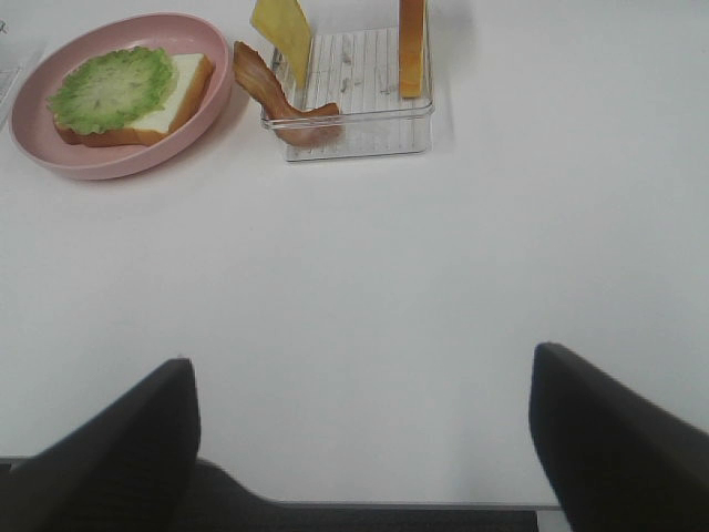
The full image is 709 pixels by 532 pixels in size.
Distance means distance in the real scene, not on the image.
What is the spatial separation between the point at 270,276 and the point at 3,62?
0.44 metres

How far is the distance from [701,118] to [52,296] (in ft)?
1.67

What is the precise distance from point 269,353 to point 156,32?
0.38 m

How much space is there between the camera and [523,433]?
0.31 m

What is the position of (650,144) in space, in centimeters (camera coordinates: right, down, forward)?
(22.3, -7.6, 42.0)

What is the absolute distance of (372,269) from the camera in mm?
390

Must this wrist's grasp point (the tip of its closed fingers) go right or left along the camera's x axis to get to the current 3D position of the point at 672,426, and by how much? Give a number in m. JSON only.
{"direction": "right", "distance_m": 0.047}

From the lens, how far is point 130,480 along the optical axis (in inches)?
3.45

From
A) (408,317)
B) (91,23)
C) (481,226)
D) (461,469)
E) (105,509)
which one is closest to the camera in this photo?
(105,509)

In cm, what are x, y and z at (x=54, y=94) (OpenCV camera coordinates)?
(-28.4, -14.3, 53.1)

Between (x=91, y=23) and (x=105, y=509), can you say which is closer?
(x=105, y=509)

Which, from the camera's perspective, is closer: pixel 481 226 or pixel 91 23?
pixel 481 226

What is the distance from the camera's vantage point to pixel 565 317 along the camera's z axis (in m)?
0.35

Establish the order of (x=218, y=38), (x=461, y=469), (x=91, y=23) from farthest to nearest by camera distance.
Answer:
(x=91, y=23) → (x=218, y=38) → (x=461, y=469)

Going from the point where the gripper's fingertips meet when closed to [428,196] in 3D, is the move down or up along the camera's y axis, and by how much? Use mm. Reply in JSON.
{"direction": "up", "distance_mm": 68}

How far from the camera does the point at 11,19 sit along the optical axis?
25.82 inches

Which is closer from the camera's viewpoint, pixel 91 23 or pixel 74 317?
pixel 74 317

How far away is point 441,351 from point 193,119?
0.28 metres

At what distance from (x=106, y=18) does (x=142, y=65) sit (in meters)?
0.16

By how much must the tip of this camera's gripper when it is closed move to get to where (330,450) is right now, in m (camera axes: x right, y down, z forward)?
(-0.014, 0.088, 0.203)

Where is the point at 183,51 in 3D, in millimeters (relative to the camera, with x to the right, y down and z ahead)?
(-171, -194, 557)

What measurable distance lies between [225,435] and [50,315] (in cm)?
17.0

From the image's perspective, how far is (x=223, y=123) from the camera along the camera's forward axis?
1.644 feet

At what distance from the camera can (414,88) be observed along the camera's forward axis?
18.58 inches

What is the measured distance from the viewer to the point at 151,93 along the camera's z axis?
1.610 feet

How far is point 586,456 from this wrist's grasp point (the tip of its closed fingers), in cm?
4.7

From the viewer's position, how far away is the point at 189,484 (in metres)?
0.11
